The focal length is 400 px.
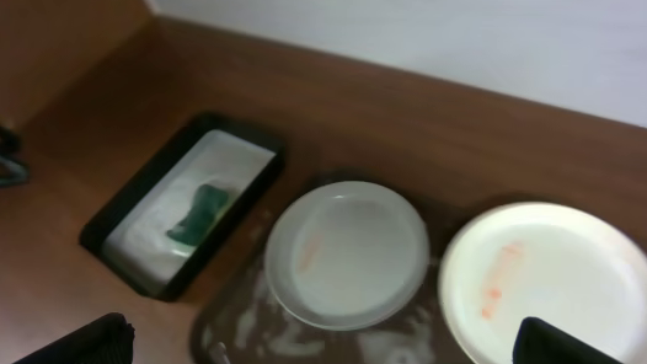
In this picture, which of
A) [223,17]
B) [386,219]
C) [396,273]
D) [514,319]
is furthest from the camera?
[223,17]

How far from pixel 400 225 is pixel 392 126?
170 mm

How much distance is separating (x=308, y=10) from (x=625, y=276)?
0.57 meters

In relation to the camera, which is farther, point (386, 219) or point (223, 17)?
point (223, 17)

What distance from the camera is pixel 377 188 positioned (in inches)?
19.59

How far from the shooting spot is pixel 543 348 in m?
0.08

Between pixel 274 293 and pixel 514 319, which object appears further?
pixel 274 293

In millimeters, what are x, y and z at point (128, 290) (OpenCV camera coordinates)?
(-258, 144, 521)

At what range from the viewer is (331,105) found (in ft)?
2.10

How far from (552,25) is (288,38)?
458 mm

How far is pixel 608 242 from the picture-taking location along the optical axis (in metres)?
0.38

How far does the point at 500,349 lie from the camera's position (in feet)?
1.22

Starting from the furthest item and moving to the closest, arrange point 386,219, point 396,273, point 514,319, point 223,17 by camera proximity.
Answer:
point 223,17, point 386,219, point 396,273, point 514,319

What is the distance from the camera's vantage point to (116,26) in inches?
36.25

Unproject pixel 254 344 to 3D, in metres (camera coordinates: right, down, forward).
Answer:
(-0.077, 0.180, 0.437)

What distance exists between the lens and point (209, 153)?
636 millimetres

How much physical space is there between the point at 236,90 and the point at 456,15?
393 mm

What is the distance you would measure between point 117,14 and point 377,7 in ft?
2.14

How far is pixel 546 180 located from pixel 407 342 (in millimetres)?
255

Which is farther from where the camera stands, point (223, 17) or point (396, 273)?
point (223, 17)

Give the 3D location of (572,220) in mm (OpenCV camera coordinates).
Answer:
(252, 39, 401)

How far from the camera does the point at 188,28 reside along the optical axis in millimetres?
909

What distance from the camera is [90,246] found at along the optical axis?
0.56 metres
